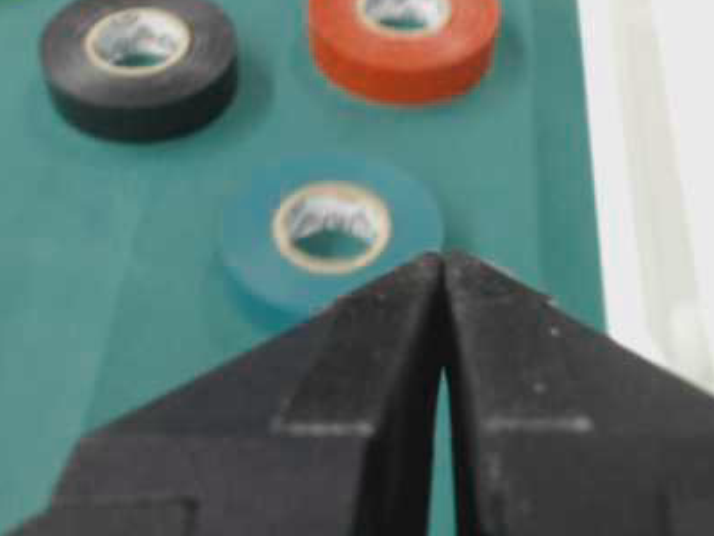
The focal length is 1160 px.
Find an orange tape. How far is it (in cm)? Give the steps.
Location: (402, 18)
Opposite edges: (309, 26), (498, 26)
Size in pixels = 498 - 309 = 189 px
Actual size ≈ 7.2 cm
Depth = focal length * actual size / size in pixels = 1160 * 7.2 / 189 = 44.2 cm
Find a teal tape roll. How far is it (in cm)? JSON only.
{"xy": [322, 224], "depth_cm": 38.9}
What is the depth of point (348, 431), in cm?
9.1
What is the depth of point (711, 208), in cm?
40.9
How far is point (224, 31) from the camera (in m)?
0.429
